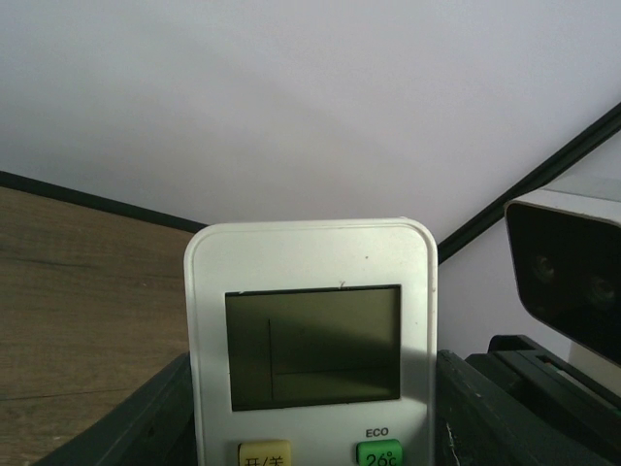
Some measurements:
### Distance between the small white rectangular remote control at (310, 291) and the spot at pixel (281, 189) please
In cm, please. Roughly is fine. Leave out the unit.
51

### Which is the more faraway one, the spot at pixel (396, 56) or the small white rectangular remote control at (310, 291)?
spot at pixel (396, 56)

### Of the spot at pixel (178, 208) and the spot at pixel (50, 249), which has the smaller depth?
spot at pixel (50, 249)

